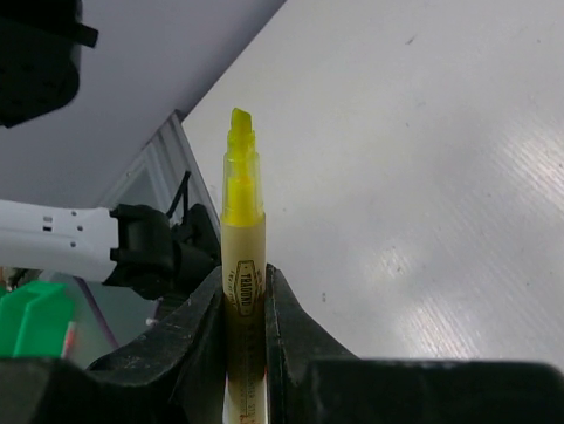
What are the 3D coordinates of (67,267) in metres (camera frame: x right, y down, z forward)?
(-0.206, 0.053, 0.432)

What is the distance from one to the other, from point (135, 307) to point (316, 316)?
0.323m

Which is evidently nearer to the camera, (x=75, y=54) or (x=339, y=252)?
(x=75, y=54)

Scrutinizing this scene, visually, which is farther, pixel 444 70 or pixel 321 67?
pixel 321 67

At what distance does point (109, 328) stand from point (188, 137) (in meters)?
0.316

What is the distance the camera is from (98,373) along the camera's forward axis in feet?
0.226

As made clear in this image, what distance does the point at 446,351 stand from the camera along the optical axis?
378 millimetres

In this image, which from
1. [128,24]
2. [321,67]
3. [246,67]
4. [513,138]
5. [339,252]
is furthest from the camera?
[246,67]

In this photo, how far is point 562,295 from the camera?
1.112 ft

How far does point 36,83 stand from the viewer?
0.243 metres

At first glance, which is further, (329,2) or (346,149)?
(329,2)

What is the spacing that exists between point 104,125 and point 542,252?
0.609m

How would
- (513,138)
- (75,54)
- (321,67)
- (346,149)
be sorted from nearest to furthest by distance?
1. (75,54)
2. (513,138)
3. (346,149)
4. (321,67)

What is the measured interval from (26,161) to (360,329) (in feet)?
1.862

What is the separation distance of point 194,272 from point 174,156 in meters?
0.249

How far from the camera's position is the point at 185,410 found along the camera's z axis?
6.8 cm

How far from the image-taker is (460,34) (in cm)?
45.5

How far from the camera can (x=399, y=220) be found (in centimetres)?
44.0

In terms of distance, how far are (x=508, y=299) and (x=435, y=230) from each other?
3.31 inches

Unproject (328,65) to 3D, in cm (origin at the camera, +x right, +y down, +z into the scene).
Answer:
(5.5, -17.6, 55.8)

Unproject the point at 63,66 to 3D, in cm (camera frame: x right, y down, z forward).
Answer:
(-11.7, -7.8, 24.1)

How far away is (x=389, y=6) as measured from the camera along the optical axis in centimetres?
52.3

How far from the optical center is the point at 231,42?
0.682 m
